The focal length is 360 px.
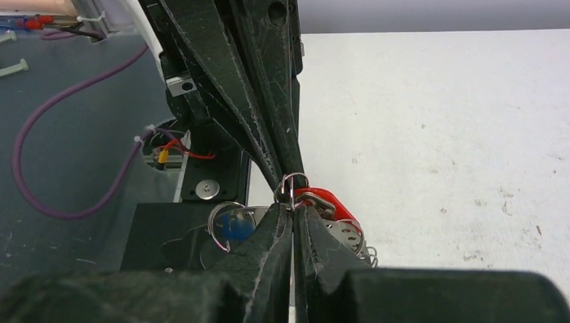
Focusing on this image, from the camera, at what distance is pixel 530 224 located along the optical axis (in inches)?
15.94

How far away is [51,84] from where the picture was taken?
590mm

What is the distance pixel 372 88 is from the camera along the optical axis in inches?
21.78

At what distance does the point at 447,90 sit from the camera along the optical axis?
54.3 cm

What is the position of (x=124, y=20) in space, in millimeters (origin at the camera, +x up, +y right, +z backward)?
(260, -297, -672)

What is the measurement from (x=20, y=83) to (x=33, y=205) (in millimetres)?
259

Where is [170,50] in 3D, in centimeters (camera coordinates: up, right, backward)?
(5.6, -5.8, -18.3)

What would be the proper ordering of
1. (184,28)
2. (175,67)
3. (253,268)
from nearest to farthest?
(253,268) → (184,28) → (175,67)

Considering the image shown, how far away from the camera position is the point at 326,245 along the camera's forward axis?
9.6cm

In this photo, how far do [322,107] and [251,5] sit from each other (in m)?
0.399

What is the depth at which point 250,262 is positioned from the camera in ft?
0.282

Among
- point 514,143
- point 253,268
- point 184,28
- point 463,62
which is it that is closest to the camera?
point 253,268

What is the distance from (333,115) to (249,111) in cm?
38.8

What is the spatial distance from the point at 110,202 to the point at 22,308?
464 mm

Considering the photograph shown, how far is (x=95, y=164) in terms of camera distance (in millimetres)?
489

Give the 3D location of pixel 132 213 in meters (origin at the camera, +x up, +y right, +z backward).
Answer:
(-0.064, -0.187, -0.442)

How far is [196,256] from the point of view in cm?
40.2

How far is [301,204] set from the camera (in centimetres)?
15.2

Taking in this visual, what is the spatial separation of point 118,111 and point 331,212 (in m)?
0.485

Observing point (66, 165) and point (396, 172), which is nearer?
point (396, 172)

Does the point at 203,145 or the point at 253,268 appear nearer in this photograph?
the point at 253,268

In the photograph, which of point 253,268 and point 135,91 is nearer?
point 253,268

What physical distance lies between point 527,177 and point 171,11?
0.477 metres
